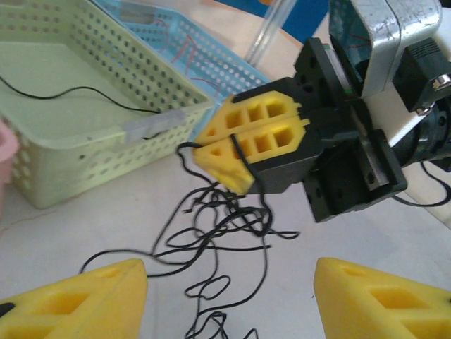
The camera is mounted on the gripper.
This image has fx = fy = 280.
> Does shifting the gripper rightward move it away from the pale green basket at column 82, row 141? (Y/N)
Y
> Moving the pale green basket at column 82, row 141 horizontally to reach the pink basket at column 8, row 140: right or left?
Left
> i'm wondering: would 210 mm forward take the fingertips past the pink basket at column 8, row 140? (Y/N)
Y
